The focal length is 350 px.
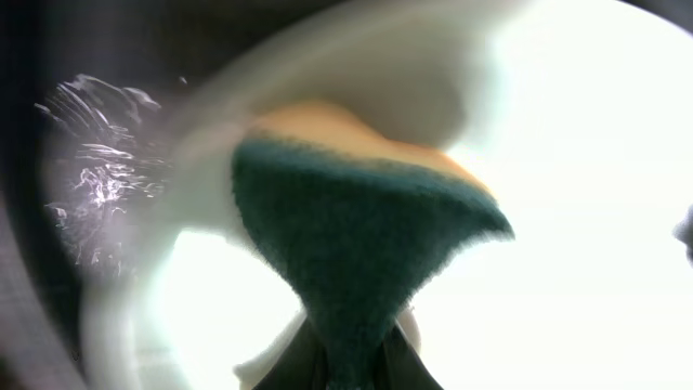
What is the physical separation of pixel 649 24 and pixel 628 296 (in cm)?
8.9

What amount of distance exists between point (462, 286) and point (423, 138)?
0.053 m

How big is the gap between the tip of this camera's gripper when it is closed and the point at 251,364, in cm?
4.8

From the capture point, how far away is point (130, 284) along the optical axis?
0.107 metres

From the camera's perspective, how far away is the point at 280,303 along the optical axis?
11.3cm

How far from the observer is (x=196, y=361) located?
0.119 metres

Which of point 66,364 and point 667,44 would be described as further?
point 66,364

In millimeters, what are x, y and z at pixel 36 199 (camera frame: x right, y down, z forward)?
(-85, 1, 95)

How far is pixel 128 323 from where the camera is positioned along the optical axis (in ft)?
0.367

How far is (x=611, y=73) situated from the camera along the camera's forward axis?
95mm

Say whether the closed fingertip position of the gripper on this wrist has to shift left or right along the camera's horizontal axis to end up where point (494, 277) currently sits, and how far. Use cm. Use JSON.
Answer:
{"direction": "right", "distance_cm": 4.9}

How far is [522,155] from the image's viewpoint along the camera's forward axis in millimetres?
102

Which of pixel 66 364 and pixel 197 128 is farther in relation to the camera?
pixel 66 364

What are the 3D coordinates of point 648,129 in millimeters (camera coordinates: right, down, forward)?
(87, -19, 101)

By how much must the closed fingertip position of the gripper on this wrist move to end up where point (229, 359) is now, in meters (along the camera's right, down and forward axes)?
(-0.040, 0.022, 0.024)

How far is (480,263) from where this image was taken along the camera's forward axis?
0.114m

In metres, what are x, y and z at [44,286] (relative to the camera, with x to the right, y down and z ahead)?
(-0.091, 0.027, 0.104)

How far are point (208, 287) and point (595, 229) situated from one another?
12.4 centimetres

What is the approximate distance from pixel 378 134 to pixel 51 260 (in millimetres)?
102

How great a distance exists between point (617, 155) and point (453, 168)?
51mm

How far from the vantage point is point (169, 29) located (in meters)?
0.082

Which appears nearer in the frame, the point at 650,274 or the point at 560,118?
the point at 560,118

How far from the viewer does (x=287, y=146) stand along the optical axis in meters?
0.091

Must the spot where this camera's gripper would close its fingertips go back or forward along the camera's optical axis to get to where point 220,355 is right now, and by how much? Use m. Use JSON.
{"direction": "forward", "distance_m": 0.024}

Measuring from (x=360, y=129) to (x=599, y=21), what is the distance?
0.068 metres
